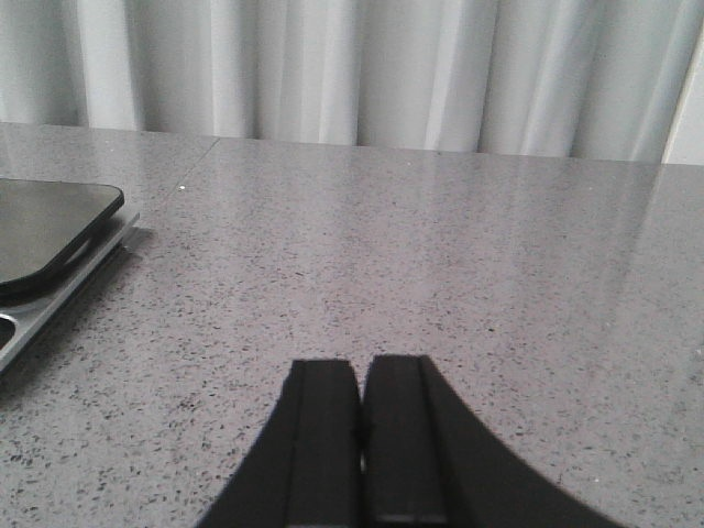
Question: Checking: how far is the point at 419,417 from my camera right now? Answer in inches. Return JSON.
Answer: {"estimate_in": 3.5}

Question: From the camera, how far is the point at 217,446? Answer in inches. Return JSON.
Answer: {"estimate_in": 8.6}

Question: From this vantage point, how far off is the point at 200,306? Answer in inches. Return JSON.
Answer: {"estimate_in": 12.4}

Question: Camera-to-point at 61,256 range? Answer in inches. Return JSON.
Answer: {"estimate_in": 11.2}

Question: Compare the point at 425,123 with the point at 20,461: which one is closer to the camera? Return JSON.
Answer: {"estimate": "point at 20,461"}

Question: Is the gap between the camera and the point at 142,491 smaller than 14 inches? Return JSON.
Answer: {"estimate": true}

